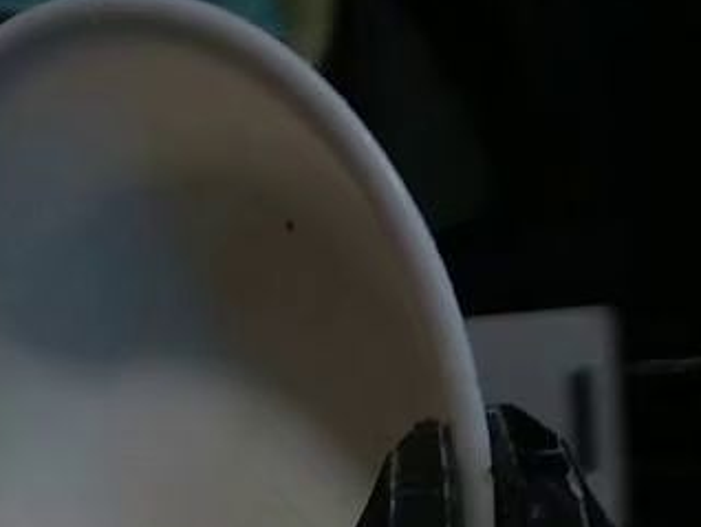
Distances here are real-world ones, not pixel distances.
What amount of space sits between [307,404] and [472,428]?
50mm

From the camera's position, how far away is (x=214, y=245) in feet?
0.460

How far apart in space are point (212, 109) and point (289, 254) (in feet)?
0.077

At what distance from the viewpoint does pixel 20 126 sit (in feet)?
0.467

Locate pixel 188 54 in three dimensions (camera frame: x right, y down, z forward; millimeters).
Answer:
(-20, -26, 115)

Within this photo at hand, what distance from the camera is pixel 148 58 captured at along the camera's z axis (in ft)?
0.395

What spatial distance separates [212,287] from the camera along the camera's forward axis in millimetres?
143

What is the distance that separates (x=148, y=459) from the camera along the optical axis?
0.150m

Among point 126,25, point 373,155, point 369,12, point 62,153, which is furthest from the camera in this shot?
point 369,12

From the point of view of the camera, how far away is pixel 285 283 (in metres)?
0.134

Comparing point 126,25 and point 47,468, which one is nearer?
point 126,25

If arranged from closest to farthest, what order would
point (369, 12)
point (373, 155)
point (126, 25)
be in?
point (373, 155), point (126, 25), point (369, 12)

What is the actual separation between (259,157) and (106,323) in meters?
0.048

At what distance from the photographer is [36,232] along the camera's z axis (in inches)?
6.15

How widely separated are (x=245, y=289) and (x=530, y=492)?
0.226ft

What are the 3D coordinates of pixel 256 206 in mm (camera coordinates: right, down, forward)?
(-13, -8, 131)

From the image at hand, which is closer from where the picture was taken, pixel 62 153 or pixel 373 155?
pixel 373 155

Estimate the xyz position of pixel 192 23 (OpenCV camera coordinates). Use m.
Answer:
(-0.019, -0.029, 0.109)

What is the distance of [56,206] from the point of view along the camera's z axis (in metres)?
0.152

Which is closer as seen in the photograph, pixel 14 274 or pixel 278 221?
pixel 278 221

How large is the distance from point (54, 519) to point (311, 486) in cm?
5.2

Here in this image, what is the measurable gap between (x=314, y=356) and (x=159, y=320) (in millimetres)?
31

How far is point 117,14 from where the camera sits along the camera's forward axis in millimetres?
117
